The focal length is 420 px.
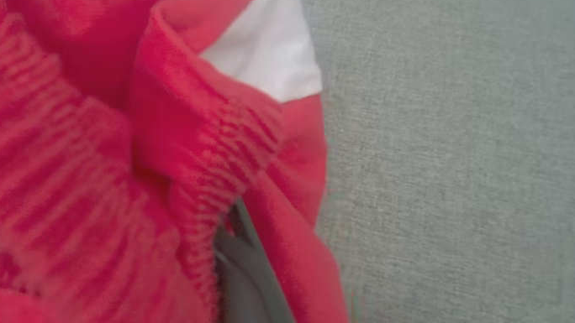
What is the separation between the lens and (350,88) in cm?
18.0

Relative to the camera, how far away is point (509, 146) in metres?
0.180

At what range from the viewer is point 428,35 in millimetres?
192

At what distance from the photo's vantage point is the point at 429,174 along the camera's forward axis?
17.3 centimetres

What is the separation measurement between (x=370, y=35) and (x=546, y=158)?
3.17 inches

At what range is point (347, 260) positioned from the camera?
0.161 meters

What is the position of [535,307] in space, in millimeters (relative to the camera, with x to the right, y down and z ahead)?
(81, 48, 165)

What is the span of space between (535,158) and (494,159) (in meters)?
0.015

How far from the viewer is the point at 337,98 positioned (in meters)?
0.178

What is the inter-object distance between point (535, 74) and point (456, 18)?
0.038 meters

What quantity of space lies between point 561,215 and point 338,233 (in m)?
0.080

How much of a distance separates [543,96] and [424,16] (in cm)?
5.6

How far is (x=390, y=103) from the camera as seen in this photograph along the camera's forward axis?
18.0 cm

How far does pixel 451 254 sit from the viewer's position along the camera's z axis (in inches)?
6.54

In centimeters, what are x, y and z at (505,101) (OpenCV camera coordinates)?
(8.5, -2.5, 18.5)

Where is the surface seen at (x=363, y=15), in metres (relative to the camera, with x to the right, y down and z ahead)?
(0.034, -0.066, 0.192)

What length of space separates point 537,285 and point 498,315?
18mm

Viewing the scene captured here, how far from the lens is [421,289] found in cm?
16.2
